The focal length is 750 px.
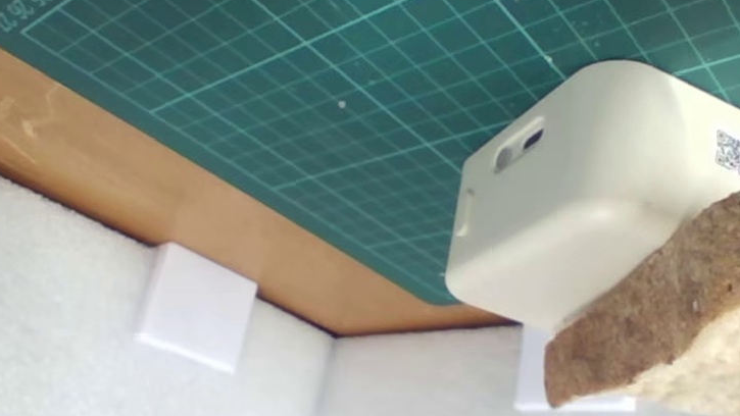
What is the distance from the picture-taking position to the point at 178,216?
46.4 centimetres

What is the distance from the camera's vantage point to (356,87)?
0.304 meters

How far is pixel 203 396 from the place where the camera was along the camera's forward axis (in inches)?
20.40

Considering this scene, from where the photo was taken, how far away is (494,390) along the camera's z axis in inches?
19.47

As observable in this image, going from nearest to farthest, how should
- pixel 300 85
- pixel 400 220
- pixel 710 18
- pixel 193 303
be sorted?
pixel 710 18 → pixel 300 85 → pixel 400 220 → pixel 193 303

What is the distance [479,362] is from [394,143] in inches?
9.22

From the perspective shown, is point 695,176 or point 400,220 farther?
point 400,220

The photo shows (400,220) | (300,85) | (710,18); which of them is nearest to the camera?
(710,18)

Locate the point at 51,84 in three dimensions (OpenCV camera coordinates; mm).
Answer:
(-143, -55, 356)

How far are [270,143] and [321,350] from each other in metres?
0.288

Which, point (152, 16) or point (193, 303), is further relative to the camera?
point (193, 303)

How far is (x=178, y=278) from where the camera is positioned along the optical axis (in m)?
0.508

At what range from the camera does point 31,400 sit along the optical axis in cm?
43.5

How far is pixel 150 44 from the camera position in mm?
308

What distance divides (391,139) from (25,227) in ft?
0.795

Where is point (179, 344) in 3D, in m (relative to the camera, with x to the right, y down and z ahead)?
(-0.126, 0.090, 0.505)

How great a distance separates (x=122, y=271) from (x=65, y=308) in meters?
0.044

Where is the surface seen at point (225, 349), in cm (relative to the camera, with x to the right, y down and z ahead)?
(-10.1, 9.8, 52.9)

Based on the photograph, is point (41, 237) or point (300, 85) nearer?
point (300, 85)

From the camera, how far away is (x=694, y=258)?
0.702 feet

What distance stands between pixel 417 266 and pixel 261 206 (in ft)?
0.322

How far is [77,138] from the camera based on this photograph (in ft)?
1.302

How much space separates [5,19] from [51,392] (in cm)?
22.5
